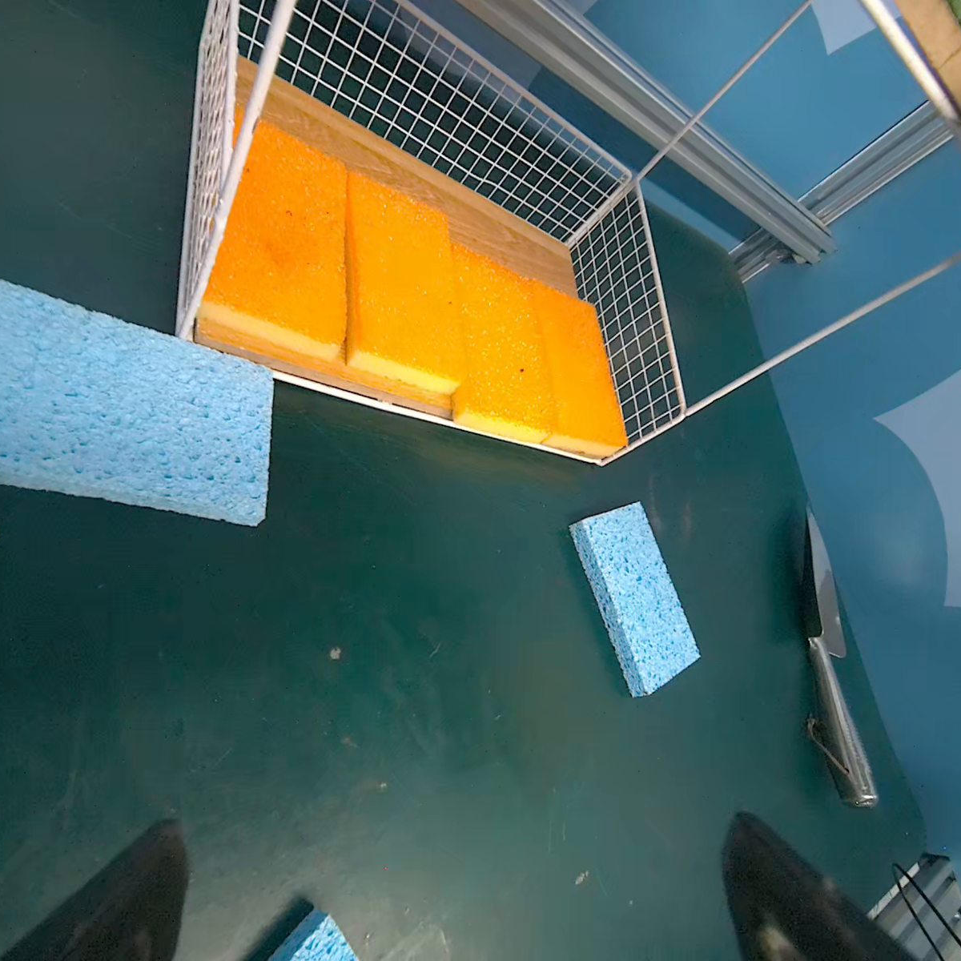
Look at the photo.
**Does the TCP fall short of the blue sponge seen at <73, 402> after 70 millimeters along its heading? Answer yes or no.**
Yes.

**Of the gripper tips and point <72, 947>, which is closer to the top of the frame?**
The gripper tips.

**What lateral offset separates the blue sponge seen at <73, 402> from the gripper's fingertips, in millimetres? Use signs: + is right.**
-149

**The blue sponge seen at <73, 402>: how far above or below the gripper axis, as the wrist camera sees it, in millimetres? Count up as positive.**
29

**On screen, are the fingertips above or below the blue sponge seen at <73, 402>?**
Below.

